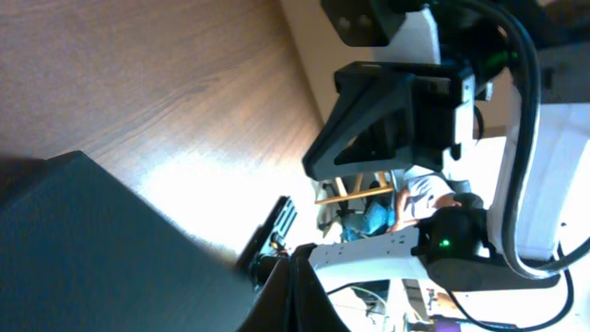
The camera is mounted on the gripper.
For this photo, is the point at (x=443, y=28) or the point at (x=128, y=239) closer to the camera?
For the point at (x=443, y=28) versus the point at (x=128, y=239), closer to the camera is the point at (x=443, y=28).

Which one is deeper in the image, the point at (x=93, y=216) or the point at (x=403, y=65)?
Between the point at (x=403, y=65) and the point at (x=93, y=216), the greater distance from the camera belongs to the point at (x=93, y=216).

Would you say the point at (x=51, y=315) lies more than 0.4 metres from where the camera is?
no

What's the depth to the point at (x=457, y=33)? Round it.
The camera is separated from the point at (x=457, y=33) by 0.22 metres.

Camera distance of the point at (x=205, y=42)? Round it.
The distance from the camera to the point at (x=205, y=42) is 0.56 metres.

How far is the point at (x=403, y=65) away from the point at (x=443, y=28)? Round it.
The straight-line distance between the point at (x=403, y=65) and the point at (x=443, y=28) is 0.05 metres.

